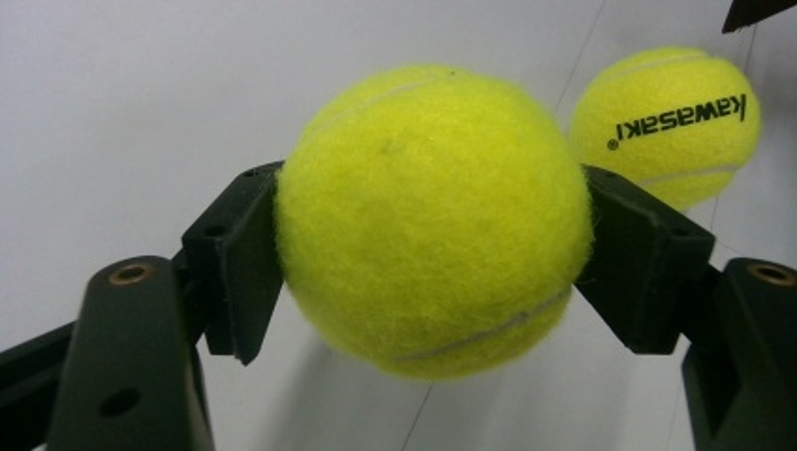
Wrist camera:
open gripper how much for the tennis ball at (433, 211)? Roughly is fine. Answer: 52mm
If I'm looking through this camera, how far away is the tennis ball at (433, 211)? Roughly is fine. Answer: 56mm
